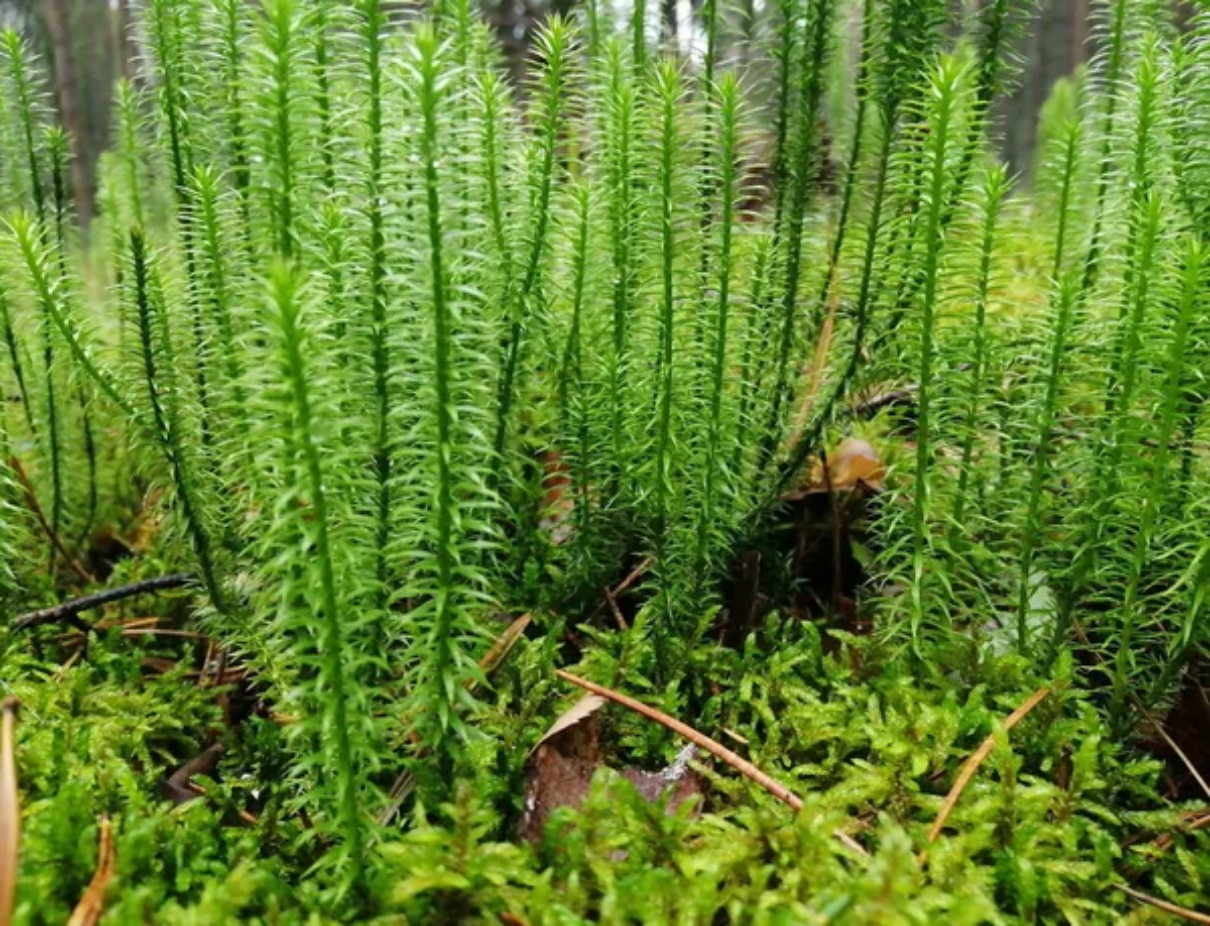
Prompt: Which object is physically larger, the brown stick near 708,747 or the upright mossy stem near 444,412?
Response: the upright mossy stem

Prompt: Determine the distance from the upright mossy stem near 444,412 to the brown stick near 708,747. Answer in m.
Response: 0.08 m

